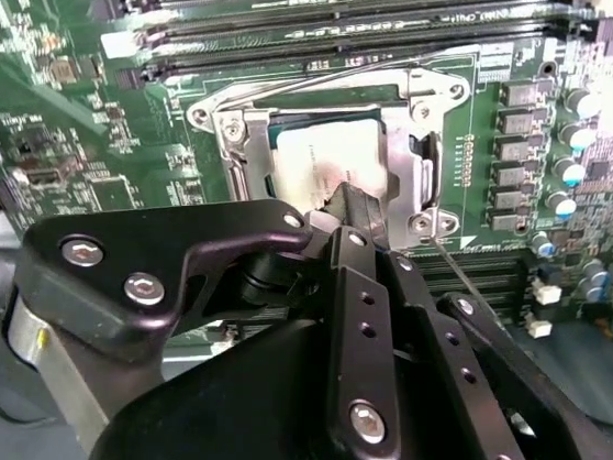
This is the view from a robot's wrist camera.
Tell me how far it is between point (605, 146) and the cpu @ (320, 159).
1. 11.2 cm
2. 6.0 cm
1
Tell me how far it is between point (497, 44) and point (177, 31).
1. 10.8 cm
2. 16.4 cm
1
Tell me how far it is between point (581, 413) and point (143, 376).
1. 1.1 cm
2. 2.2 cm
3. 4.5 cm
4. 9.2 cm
4
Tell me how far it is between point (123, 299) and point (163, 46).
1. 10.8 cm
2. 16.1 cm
1
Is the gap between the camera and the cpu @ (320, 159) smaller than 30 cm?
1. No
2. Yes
2
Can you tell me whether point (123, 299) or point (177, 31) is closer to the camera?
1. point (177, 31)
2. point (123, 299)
2
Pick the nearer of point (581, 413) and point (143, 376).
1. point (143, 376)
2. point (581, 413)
1
